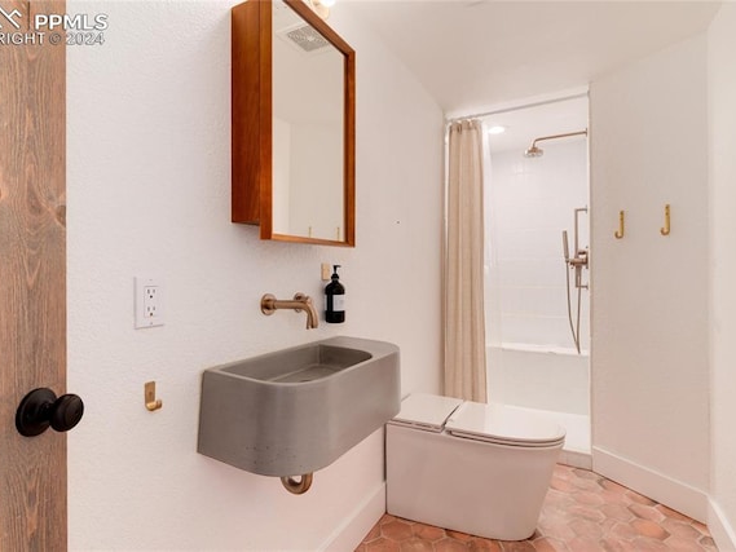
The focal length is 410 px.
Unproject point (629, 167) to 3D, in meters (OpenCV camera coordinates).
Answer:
(1.44, -0.60, 2.28)

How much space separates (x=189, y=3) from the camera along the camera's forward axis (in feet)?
3.37

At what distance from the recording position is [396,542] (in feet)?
5.91

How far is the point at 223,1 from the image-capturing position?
3.71ft

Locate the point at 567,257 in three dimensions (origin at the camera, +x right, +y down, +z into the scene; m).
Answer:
(1.59, -0.14, 3.27)

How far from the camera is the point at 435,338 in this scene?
8.86 ft

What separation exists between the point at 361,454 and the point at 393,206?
122 cm

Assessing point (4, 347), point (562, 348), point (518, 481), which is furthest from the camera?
point (562, 348)

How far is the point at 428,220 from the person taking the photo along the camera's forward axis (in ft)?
8.60

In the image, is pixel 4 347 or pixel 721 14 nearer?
pixel 4 347

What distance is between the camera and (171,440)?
999 millimetres

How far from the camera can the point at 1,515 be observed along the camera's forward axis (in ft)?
1.93

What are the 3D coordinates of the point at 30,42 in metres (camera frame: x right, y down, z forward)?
(-0.52, -0.36, 0.62)

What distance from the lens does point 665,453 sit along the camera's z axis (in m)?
2.12

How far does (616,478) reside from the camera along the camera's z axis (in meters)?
2.32

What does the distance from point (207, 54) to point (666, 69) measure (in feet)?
7.45

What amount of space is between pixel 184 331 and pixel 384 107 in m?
1.52

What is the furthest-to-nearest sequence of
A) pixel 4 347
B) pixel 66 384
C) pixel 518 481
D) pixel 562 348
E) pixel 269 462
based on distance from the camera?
pixel 562 348 > pixel 518 481 > pixel 269 462 > pixel 66 384 > pixel 4 347

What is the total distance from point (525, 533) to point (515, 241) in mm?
2677

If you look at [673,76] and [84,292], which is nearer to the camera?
[84,292]

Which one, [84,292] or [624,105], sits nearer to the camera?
[84,292]

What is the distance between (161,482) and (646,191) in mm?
2527

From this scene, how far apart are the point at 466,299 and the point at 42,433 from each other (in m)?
2.41
